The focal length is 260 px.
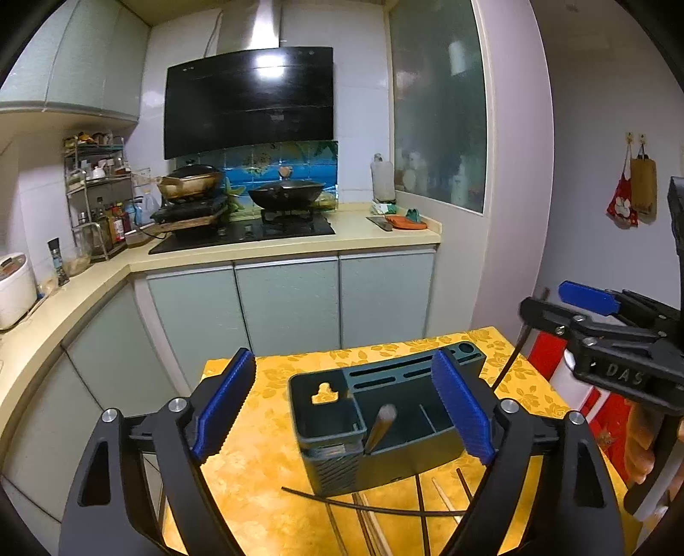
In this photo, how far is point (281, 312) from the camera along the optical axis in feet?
3.107

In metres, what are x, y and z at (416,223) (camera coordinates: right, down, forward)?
(0.301, -0.244, 1.005)

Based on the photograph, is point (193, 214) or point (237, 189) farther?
point (237, 189)

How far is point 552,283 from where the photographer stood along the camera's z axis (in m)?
1.612

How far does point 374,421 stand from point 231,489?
8.56 inches

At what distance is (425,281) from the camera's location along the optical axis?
3.331ft

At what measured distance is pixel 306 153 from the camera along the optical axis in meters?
1.225

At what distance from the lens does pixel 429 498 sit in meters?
0.235

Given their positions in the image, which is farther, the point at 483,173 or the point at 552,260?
the point at 552,260

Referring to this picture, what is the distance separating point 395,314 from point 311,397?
0.835 metres

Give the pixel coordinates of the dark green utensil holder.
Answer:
(385, 428)

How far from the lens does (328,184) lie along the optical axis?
4.331ft

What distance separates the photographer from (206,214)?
87.5 cm

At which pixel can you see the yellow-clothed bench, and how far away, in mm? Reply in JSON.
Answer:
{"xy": [257, 449], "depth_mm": 310}

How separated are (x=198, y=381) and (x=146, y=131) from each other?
1.333 metres

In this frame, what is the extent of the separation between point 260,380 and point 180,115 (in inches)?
48.62

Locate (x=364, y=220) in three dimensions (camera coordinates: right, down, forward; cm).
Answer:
(10.3, -28.8, 116.2)

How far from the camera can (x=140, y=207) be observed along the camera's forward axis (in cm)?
102.3

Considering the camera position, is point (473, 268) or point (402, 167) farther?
point (402, 167)
